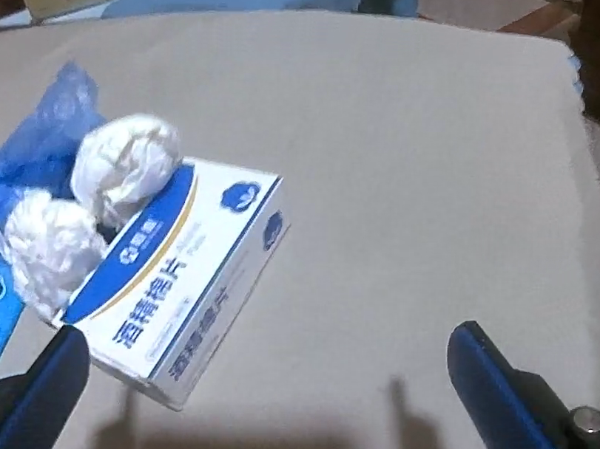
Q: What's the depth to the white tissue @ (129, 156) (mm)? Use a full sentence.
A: The camera sees the white tissue @ (129, 156) at a depth of 181mm.
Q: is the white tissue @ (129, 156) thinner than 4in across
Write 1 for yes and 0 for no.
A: 1
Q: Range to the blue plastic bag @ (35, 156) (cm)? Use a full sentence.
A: The distance between the lens and the blue plastic bag @ (35, 156) is 19.9cm.
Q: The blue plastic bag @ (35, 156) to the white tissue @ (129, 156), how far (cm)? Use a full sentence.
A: In the real scene, the blue plastic bag @ (35, 156) and the white tissue @ (129, 156) are separated by 5.8cm, point to point.
